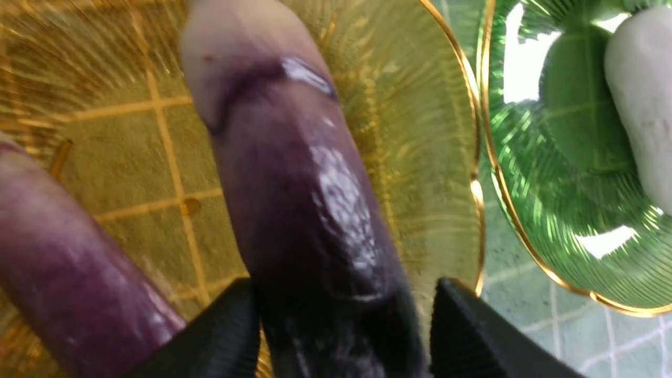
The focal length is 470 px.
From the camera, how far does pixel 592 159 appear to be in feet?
0.92

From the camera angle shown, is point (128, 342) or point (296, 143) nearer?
point (296, 143)

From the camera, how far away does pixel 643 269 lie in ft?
0.91

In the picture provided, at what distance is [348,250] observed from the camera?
97mm

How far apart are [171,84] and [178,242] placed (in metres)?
0.07

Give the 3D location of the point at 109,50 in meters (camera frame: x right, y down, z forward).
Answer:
(-0.086, -0.055, 0.180)

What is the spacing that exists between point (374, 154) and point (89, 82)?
0.12m

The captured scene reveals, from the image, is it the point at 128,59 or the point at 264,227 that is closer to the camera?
the point at 264,227

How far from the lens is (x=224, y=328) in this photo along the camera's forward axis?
90 mm

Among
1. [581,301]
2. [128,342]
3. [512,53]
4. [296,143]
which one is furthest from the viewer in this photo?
[581,301]

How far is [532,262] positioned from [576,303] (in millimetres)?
46

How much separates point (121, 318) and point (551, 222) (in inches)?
8.44

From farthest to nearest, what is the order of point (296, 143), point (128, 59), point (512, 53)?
point (512, 53)
point (128, 59)
point (296, 143)

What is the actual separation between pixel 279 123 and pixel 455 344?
0.06m

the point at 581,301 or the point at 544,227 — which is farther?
the point at 581,301

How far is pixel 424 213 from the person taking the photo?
8.86 inches

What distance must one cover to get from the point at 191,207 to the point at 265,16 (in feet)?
0.39

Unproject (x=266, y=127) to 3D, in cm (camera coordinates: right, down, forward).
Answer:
(-1.5, -1.4, 9.6)

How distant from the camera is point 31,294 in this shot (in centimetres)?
15.5

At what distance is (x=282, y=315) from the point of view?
0.330ft

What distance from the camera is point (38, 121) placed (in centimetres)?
17.5

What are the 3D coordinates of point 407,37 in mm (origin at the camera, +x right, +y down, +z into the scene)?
(29, -66, 198)

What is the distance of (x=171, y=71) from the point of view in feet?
0.63
